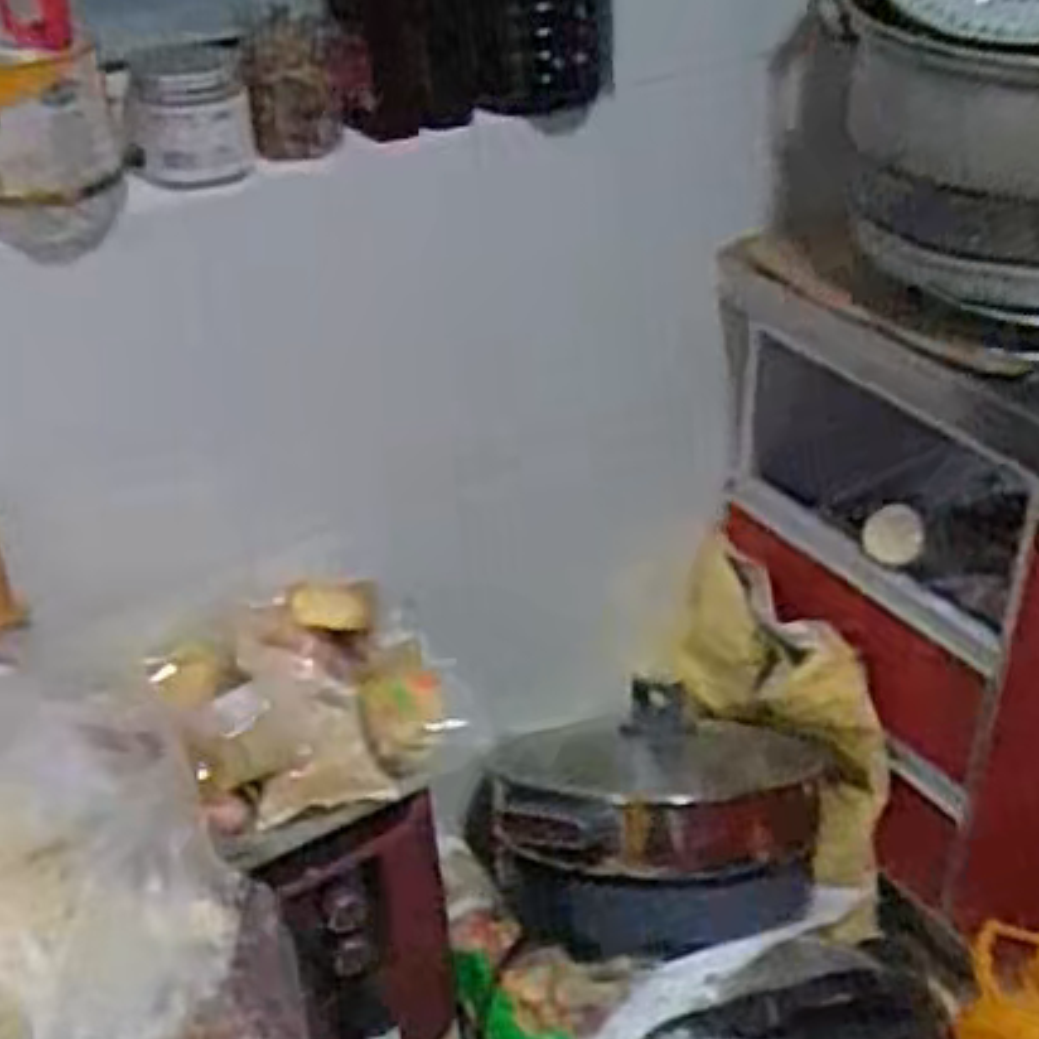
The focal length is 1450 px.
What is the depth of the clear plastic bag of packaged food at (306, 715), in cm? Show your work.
Opposite edges: (187, 760), (429, 649)
Real span ≈ 20.9 cm
Apparent span = sqrt((429 - 187)^2 + (760 - 649)^2) = 266 px
Depth = focal length * real span / apparent span = 1450 * 20.9 / 266 = 113.9 cm
